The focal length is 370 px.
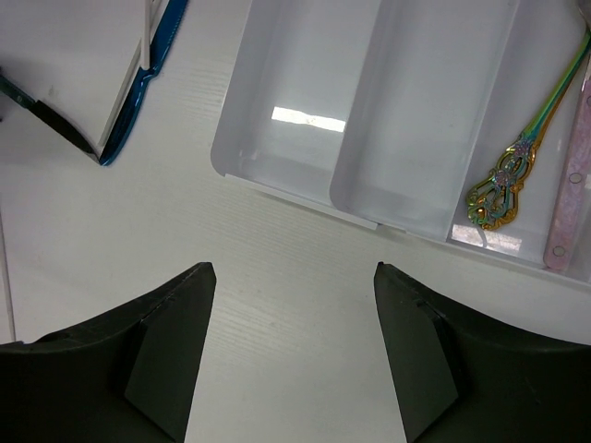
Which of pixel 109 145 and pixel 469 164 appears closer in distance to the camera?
pixel 469 164

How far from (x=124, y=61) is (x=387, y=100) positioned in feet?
0.836

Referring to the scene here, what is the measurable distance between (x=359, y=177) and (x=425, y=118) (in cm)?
6.2

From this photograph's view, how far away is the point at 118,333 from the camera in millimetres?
76

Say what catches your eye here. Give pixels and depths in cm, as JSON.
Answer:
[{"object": "tray", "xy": [286, 152], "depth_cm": 29.4}, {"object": "pink utensil", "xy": [568, 198], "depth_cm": 22.7}, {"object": "gold fork", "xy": [513, 171], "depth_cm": 23.8}, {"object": "blue utensil", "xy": [138, 83], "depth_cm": 34.1}]

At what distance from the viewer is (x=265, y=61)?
0.297 metres

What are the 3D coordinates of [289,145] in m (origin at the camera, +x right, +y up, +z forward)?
(-0.002, 0.060, 0.293)

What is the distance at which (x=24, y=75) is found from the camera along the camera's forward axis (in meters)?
0.394

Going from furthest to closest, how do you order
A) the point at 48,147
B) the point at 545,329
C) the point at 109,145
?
1. the point at 48,147
2. the point at 109,145
3. the point at 545,329

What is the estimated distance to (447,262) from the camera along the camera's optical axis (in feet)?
0.848

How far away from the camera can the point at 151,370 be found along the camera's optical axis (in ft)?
0.286

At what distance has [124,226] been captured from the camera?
35.4cm

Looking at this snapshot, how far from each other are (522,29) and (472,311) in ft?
0.765

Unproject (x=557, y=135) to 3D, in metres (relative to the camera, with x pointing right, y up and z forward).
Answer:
(0.171, 0.055, 0.231)

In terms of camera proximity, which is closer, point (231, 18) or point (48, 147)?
point (231, 18)

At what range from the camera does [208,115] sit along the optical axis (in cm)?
31.9

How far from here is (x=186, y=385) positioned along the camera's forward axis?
114 mm

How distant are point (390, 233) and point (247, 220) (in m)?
0.117
